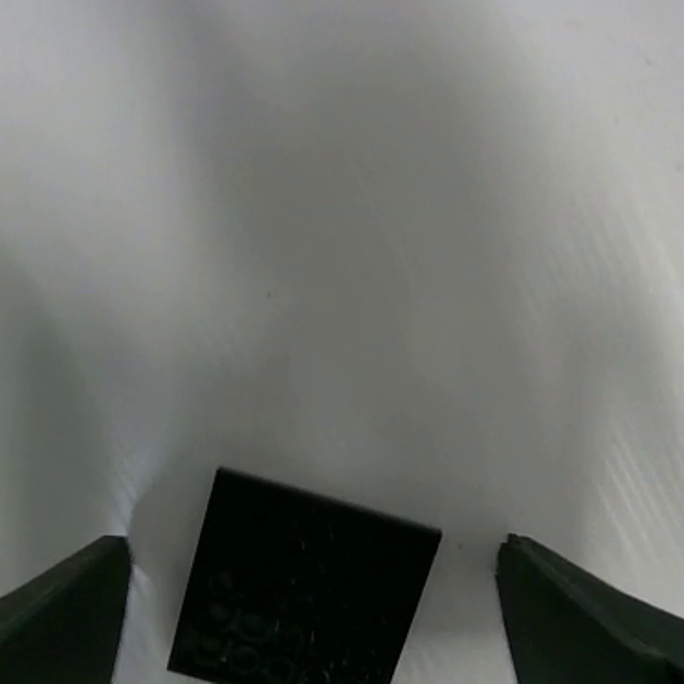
Query: The distance from the gripper fingertips to the black square plate at (305, 582) is what?
Result: 0.008 m.
